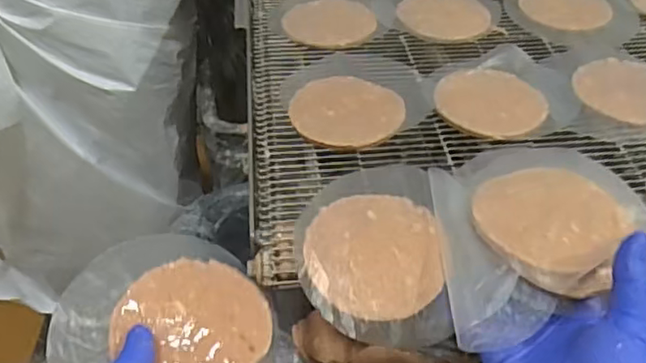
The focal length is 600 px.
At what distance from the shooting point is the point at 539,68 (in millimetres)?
500

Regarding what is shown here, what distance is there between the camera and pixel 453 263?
1.150 ft

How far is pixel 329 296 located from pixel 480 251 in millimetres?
93

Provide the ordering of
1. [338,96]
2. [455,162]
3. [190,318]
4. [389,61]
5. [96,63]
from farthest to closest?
[96,63] > [389,61] > [338,96] > [455,162] > [190,318]

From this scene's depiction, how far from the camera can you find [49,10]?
0.681 m

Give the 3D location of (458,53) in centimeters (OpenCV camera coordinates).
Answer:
(12.1, -11.5, 52.9)

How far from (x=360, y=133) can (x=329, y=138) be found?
23 mm

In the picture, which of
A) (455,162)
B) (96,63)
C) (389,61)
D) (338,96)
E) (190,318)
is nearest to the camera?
(190,318)

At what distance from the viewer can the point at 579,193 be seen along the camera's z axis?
37.7cm

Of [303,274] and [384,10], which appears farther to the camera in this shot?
[384,10]

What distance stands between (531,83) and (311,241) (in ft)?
0.806

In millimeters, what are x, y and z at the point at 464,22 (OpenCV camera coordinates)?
(132, -148, 552)

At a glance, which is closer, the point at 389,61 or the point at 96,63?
the point at 389,61

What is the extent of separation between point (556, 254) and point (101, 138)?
634 mm

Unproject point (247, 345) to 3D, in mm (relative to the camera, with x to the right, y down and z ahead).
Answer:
(-42, 91, 334)

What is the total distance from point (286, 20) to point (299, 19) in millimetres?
13

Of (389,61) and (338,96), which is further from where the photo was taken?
(389,61)

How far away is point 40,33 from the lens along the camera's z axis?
68.9cm

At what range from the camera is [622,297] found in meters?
0.312

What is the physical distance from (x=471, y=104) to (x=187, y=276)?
0.825 ft

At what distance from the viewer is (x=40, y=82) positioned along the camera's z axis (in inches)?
28.80

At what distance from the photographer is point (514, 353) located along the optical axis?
0.337 m

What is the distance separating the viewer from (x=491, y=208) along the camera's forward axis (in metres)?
0.365
